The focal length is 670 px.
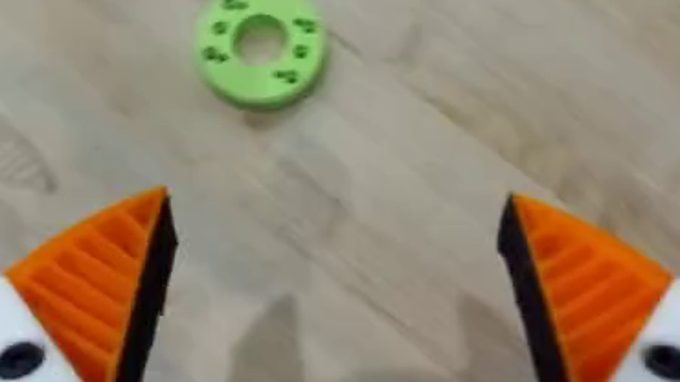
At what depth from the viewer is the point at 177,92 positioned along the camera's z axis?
46.2 centimetres

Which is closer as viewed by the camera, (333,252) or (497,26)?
(333,252)

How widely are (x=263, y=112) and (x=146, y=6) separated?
116 mm

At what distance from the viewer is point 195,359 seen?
1.392ft

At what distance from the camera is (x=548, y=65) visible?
0.481m

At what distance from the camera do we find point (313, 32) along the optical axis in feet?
1.496

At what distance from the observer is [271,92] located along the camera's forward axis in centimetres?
44.5

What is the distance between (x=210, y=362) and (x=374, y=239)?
0.131 meters

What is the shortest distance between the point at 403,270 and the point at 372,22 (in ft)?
0.585

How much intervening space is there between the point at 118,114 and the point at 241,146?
0.087 metres

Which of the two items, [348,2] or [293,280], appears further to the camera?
[348,2]

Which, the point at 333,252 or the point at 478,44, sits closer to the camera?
the point at 333,252

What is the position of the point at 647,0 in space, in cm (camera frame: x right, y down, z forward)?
(22.6, -14.0, 49.6)

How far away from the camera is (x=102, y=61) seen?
46.4cm

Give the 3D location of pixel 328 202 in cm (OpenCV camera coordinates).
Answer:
(-0.8, 0.8, 45.1)

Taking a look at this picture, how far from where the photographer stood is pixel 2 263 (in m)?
0.431

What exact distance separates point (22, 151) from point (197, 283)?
149 mm

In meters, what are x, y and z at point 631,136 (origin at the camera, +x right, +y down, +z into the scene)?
(0.203, -0.038, 0.472)

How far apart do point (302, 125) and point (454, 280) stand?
5.74 inches

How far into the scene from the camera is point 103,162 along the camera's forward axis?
44.9 cm

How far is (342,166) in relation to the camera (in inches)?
17.98
